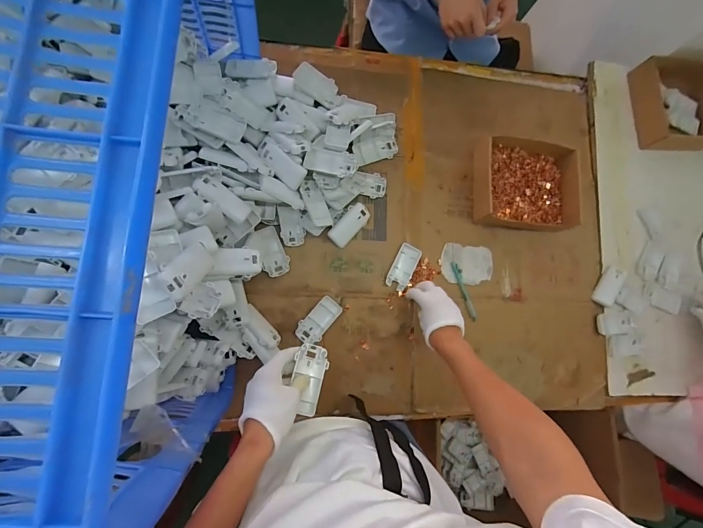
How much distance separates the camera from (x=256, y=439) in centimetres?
39.8

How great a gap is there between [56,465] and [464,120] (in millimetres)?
900

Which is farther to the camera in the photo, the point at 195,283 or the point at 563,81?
the point at 563,81

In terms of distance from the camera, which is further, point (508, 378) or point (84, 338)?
point (508, 378)

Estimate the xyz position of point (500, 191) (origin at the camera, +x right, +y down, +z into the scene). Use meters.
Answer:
(0.323, -0.157, 0.750)

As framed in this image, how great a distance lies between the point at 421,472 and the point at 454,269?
1.302 feet

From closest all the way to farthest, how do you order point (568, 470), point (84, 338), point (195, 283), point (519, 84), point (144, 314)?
1. point (84, 338)
2. point (568, 470)
3. point (144, 314)
4. point (195, 283)
5. point (519, 84)

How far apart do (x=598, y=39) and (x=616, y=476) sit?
48.47 inches

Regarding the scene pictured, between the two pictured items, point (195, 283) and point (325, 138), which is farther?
point (325, 138)

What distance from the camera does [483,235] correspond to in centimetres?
74.3

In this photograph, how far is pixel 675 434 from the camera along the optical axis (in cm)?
75.2

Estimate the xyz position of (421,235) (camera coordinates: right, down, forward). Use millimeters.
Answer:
(144, -58, 711)

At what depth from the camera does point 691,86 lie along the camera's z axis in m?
0.82

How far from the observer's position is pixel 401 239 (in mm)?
710

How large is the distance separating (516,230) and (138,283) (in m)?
0.72

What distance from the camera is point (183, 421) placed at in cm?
44.5

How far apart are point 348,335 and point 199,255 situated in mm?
319

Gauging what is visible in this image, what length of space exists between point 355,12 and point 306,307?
868 mm

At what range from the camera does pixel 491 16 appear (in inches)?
27.76

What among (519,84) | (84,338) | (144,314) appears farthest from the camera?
(519,84)

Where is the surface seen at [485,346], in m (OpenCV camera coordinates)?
(0.274, 0.169, 0.709)

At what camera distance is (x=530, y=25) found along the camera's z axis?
1.25 metres

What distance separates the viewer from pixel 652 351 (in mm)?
751
